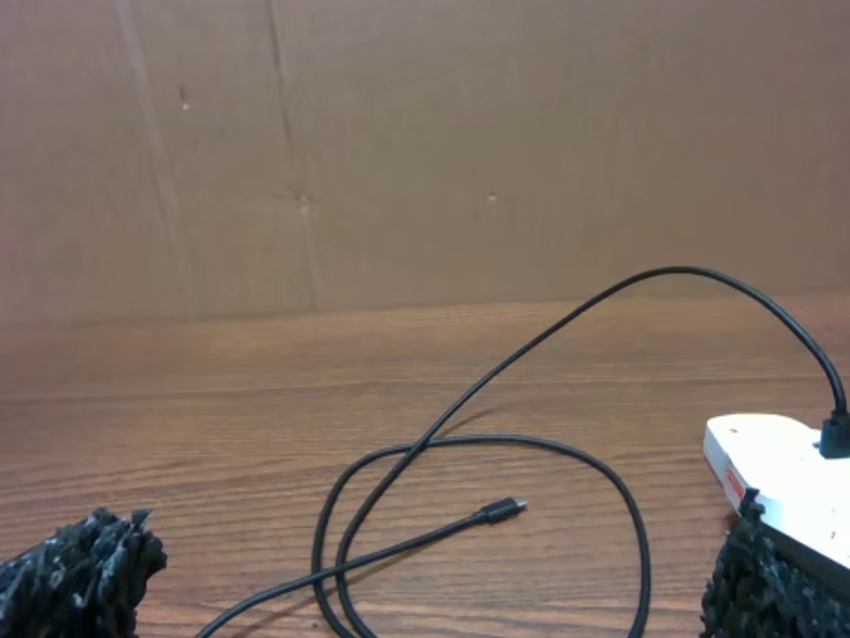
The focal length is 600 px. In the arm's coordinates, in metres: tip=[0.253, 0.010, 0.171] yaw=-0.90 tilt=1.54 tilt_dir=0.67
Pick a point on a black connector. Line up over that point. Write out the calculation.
Black connector: pixel (836, 446)
Spot straight below the gripper: below the picture
Gap right in the picture ≈ 0.184 m
Gap up in the picture ≈ 0.160 m
Picture right, in the arm's axes = (cos(yaw), sin(yaw)) = (cos(-0.90), sin(-0.90)) = (0.622, -0.783)
Picture up, in the arm's axes = (-sin(yaw), cos(yaw)) = (0.783, 0.622)
Move = gap right × picture right + gap up × picture up = 0.184 × (0.622, -0.783) + 0.160 × (0.783, 0.622) = (0.240, -0.045) m
Goal = tip + move = (0.253, 0.010) + (0.240, -0.045) = (0.493, -0.035) m
Distance to move = √(0.240² + (-0.045)²) = 0.244 m
Lined up already (within 0.02 m)? 0.244 ≥ 0.02, so no
